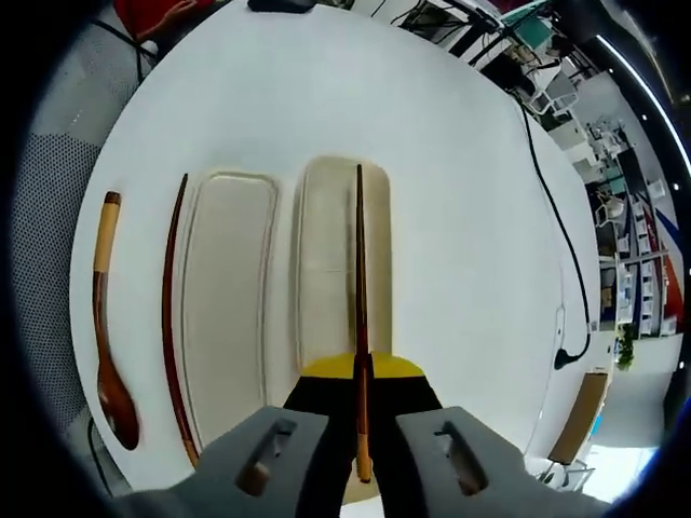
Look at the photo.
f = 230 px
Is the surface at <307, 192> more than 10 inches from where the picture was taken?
no
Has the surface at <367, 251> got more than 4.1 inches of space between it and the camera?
yes
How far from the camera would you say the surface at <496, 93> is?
Somewhere near 12.0 inches.
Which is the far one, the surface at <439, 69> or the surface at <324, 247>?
The more distant is the surface at <439, 69>.
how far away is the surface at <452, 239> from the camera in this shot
It's about 7.0 inches away.
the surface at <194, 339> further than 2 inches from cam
yes
